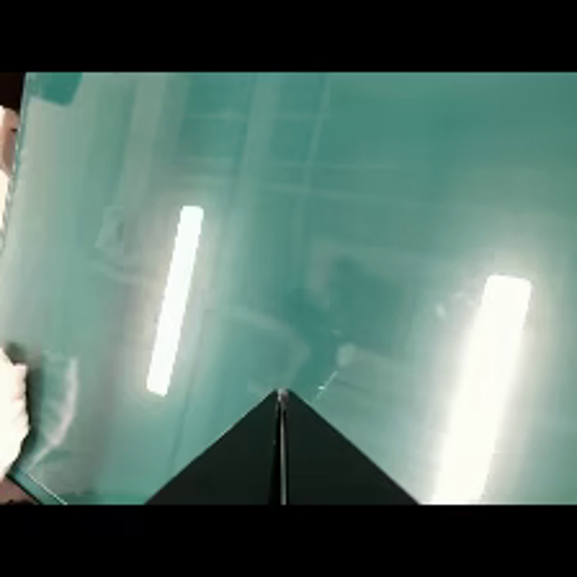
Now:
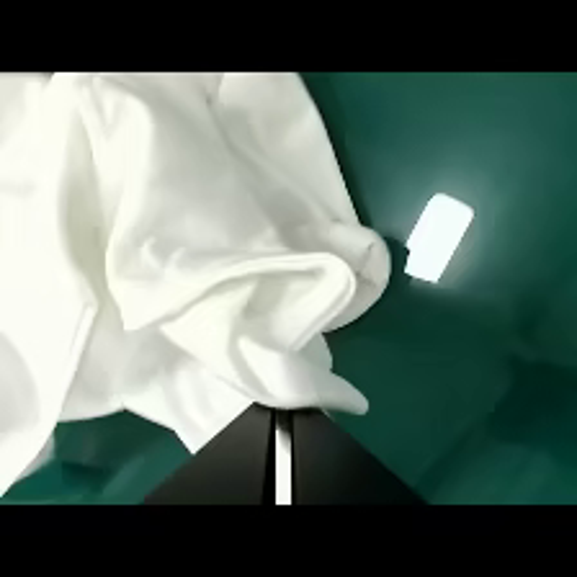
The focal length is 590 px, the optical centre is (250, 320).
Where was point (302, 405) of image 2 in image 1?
moved
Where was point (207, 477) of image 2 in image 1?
on the gripper
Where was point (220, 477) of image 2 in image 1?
on the gripper
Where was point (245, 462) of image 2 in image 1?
on the gripper
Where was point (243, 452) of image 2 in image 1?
on the gripper
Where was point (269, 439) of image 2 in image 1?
on the gripper
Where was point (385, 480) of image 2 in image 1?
on the gripper
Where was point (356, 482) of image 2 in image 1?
on the gripper
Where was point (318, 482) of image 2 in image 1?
on the gripper
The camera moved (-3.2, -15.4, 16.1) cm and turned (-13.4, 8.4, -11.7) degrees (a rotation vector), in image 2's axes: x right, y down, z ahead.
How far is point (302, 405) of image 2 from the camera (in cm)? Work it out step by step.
Same point in image 1: it moved, so can't triangulate
Depth ~ 14.6 cm
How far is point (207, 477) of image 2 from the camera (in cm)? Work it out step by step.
Same point in image 1: it moves with the camera, so can't triangulate
Depth ~ 11.2 cm
